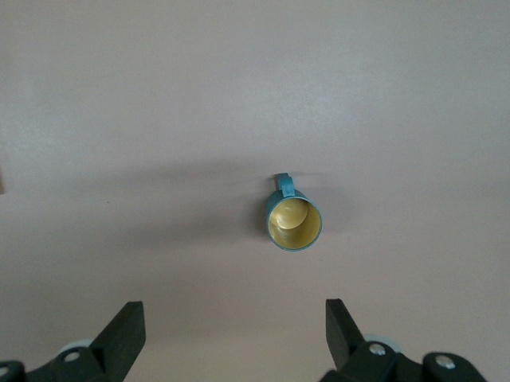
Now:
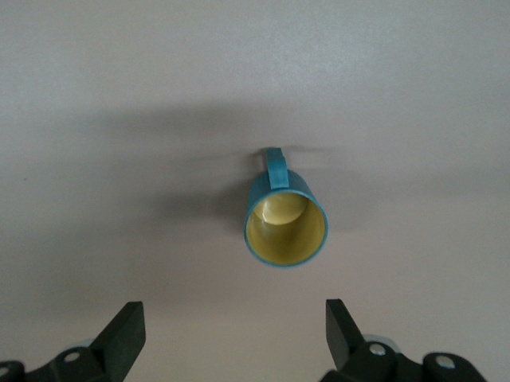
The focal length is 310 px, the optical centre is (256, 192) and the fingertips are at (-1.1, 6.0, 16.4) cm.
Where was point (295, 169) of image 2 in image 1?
[297, 188]
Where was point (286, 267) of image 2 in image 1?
[295, 250]
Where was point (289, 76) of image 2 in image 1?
[290, 126]
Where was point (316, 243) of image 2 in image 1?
[317, 232]
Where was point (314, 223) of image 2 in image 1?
[314, 221]
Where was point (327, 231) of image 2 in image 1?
[322, 223]
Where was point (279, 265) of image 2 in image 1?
[290, 249]
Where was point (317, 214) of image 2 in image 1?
[315, 213]
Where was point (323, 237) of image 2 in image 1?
[321, 227]
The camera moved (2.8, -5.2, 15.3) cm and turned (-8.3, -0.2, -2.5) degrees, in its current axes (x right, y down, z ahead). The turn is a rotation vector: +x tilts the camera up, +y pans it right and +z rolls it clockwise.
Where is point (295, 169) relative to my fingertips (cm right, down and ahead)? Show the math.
Match in image 1: (297, 188)
Lens distortion: small
Corrected for the turn = (297, 188) rotated by (8.3, 0.2, 2.5) degrees = (300, 145)
Parallax in y = 145 − 169 = -24 px
Pixels from centre = 145 − 192 = -47 px
Depth = (focal length × move down − pixels from centre × move ahead) / parallax = (310 × (-5.2) − (-47) × 15.3) / (-24) = (-1612 − (-719.1)) / (-24) = -892.9 / (-24) = 37.2 cm
Right of the camera = (x − centre x) × depth / focal length = (295 − 256) × 37.2 / 310 = 4.7 cm
Down from the camera = (y − centre y) × depth / focal length = (169 − 192) × 37.2 / 310 = -2.8 cm
From the fingertips = (right, down, depth) − fingertips = (4.7, -2.8, 37.2) − (-1.1, 6.0, 16.4) = (5.8, -8.8, 20.8) cm
Between the fingers? no
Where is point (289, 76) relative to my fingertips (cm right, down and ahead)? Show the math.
Match in image 1: (290, 126)
Lens distortion: small
Corrected for the turn = (290, 126) rotated by (8.3, 0.2, 2.5) degrees = (297, 79)
Parallax in x = 297 − 289 = 8 px, too small to triangulate
Estimated depth ≈ 33.4 cm
Right of the camera = (x − centre x) × depth / focal length = (289 − 256) × 33.4 / 310 = 3.6 cm
Down from the camera = (y − centre y) × depth / focal length = (76 − 192) × 33.4 / 310 = -12.5 cm
From the fingertips = (right, down, depth) − fingertips = (3.6, -12.5, 33.4) − (-1.1, 6.0, 16.4) = (4.7, -18.5, 17.0) cm
Between the fingers? no
